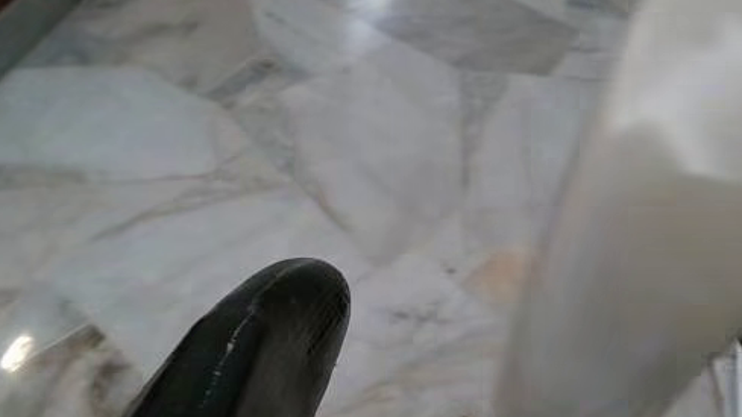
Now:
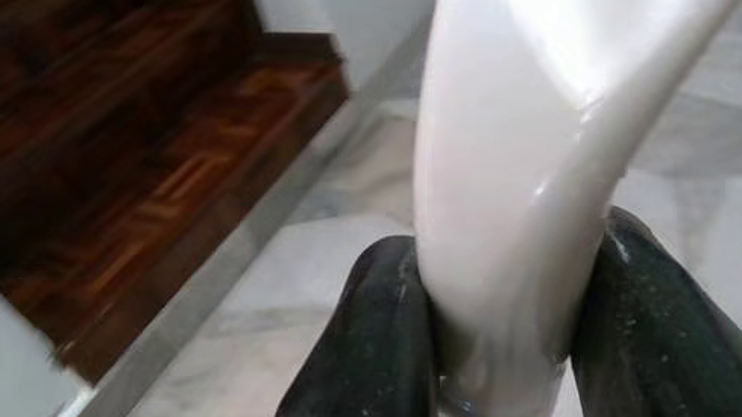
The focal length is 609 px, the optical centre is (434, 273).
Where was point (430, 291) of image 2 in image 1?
moved
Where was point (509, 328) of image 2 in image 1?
moved
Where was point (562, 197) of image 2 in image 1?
moved
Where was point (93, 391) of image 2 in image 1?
out of view
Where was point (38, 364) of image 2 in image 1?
out of view
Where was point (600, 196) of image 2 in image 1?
on the gripper
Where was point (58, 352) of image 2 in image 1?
out of view
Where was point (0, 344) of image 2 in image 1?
out of view
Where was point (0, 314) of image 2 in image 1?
out of view
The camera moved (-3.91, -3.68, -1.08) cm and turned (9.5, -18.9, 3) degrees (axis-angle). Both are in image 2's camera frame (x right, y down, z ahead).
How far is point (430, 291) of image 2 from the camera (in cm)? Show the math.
Same point in image 1: it moved, so can't triangulate
Depth ≈ 7.5 cm
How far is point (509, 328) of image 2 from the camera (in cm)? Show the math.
Same point in image 1: it moved, so can't triangulate
Depth ≈ 7.3 cm
